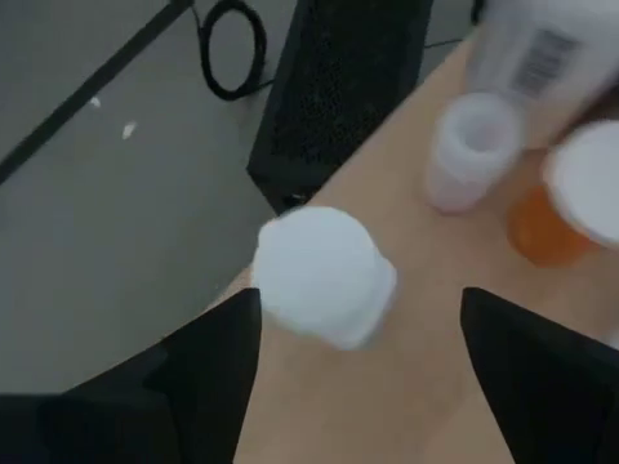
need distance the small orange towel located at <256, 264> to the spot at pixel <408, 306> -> no small orange towel in this image
From where the camera is, is the spot at pixel <476, 61> the more distant one compared to the spot at pixel <27, 142>? Yes or no? -> no
Locate a small white bottle with one point. -> <321, 273>
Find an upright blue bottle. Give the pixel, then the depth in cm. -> not visible
Ranking the spot at pixel <468, 295> and the spot at pixel <601, 276> by distance from the camera, which comes out farther? -> the spot at pixel <601, 276>
